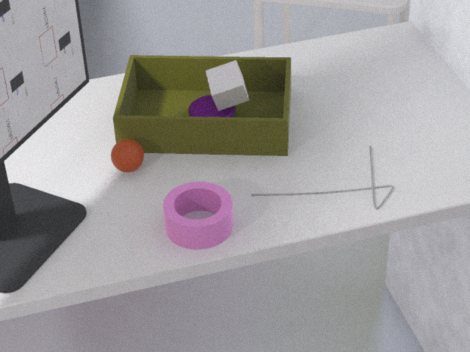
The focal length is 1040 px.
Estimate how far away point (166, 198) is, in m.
1.652
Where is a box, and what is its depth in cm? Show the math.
Pixel: (227, 85)
Opposite edges: (220, 66), (233, 105)
Size in pixels = √((233 - 220)² + (105 - 66)²) = 41 px
Actual size ≈ 7.4 cm
Depth = focal length · actual size / size in pixels = 1040 · 7.4 / 41 = 187.7 cm
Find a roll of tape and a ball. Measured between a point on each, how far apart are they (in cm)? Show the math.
Roll of tape: pixel (198, 228), depth ≈ 160.0 cm
Ball: pixel (127, 155), depth ≈ 174.5 cm
Gap across the image ≈ 16.9 cm
Depth gap = 174.5 - 160.0 = 14.5 cm
Straight-line distance = √(gap across the image² + depth gap²) = √(16.9² + 14.5²) = 22.3 cm
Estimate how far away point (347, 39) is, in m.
2.098
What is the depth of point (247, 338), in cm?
251.4
